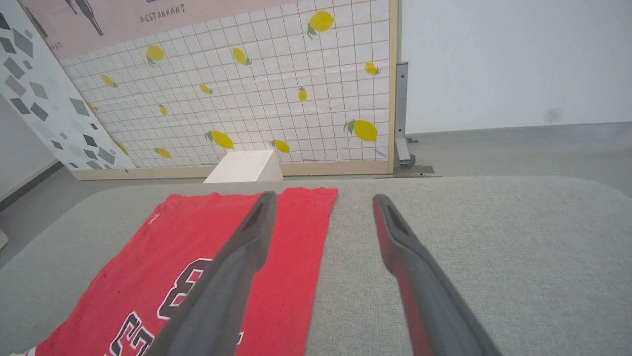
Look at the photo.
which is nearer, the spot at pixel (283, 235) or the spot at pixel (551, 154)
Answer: spot at pixel (283, 235)
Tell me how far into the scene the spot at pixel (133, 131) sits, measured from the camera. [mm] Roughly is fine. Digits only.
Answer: 1064
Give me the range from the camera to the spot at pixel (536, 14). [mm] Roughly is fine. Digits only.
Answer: 721
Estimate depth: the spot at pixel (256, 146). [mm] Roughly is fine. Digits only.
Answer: 996
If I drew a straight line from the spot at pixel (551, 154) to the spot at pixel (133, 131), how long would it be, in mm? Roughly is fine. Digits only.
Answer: 1695
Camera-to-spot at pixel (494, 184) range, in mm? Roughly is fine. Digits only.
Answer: 371
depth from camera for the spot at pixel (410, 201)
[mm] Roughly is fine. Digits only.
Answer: 364
